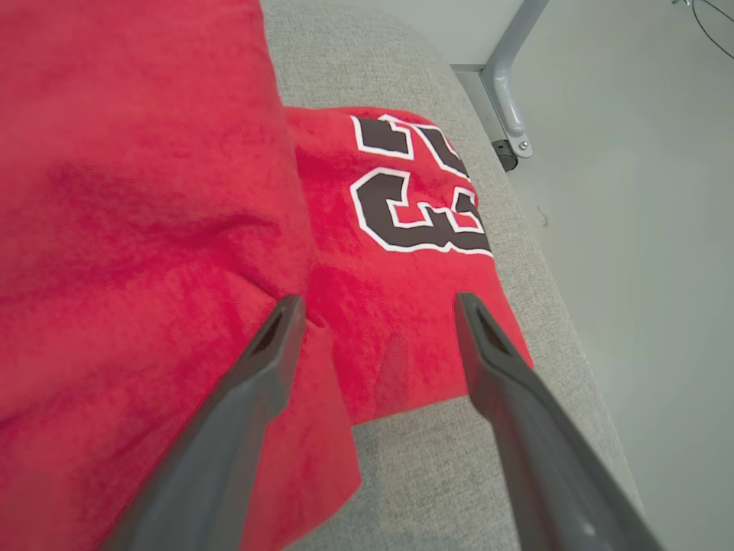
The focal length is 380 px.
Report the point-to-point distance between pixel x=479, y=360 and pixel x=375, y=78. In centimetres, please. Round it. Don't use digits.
Twenty-one centimetres.
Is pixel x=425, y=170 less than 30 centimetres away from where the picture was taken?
Yes.
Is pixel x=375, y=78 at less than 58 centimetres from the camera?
Yes.
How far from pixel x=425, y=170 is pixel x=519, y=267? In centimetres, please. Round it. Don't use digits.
Nine centimetres.
